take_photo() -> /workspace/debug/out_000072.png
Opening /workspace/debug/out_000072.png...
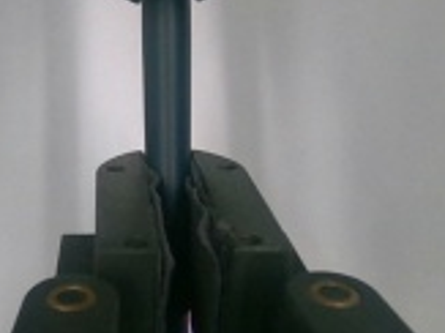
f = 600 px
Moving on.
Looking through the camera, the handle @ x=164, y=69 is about 85 millimeters away.
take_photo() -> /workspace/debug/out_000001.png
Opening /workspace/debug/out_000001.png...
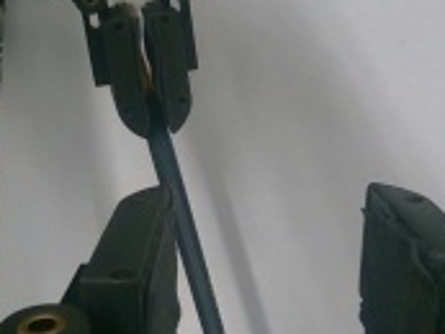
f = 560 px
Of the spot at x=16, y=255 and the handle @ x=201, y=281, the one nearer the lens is the handle @ x=201, y=281.
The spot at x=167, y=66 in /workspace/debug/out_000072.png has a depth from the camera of 85 millimeters.
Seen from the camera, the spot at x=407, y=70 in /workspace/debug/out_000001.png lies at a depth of 297 millimeters.
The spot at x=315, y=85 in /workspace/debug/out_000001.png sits 294 millimeters from the camera.
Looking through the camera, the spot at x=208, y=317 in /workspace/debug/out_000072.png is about 82 millimeters away.
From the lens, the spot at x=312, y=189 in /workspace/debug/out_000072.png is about 159 millimeters away.
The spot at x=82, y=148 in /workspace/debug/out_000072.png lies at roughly 159 millimeters from the camera.
